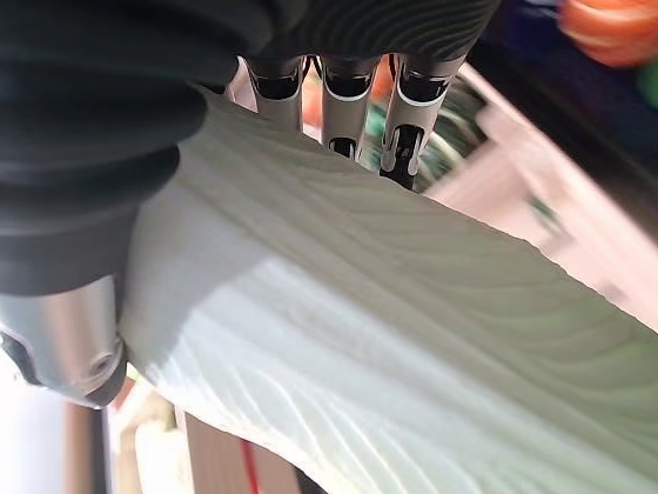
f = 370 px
So is the point at (525,284) further from the camera than 43 mm, would you say? Yes or no?

yes

Estimate depth: the point at (205,252). [mm] A rough figure will do.

77 mm

Along the optical axis, what's the offset from the point at (112,218) to the point at (507,252)? [mm] A rough figure will do.

30 mm

how far away is the point at (431,212) from the camera in this shot
[mm] A rough figure will do.

89 mm

